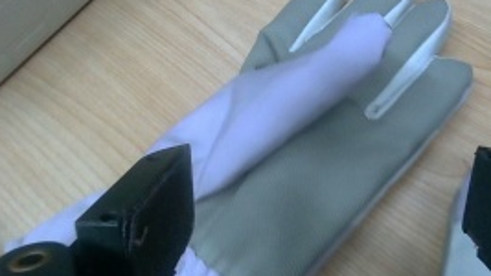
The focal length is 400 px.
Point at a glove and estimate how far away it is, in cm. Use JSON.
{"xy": [280, 208], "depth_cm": 17.0}
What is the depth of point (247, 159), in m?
0.173
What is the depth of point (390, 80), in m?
0.200
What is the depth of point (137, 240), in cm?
6.9
